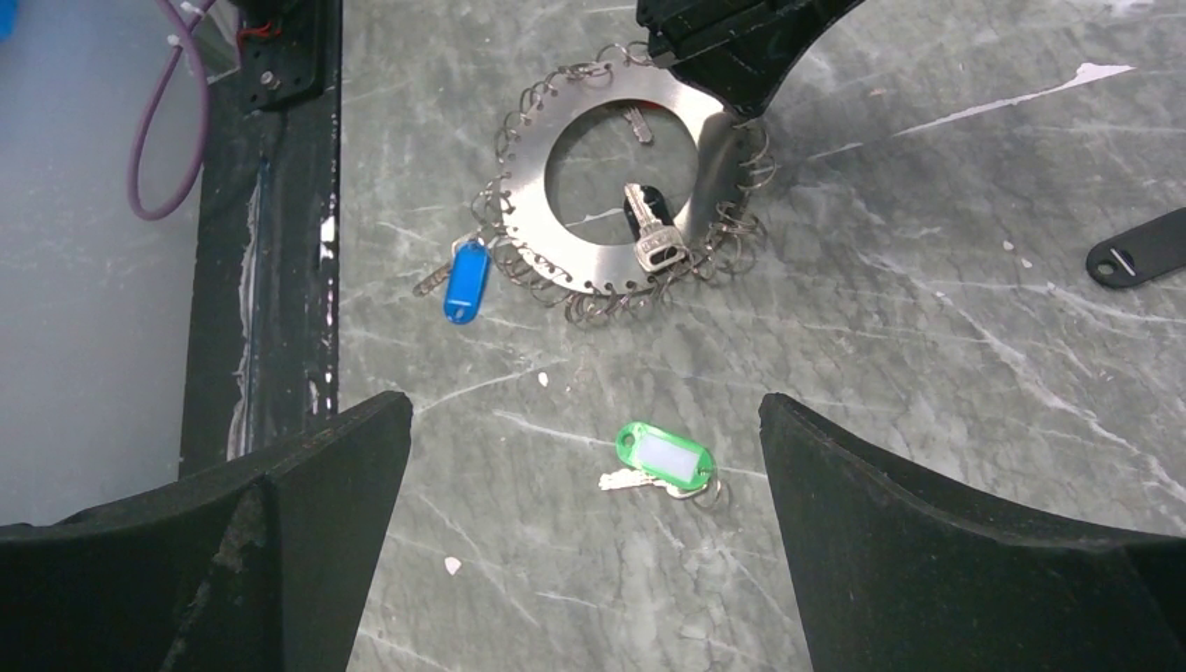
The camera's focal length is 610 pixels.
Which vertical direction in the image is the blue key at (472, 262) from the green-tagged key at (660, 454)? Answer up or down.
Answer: up
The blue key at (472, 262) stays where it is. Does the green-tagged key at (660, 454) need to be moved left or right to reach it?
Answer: left
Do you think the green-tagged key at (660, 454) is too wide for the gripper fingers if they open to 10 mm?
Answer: Yes
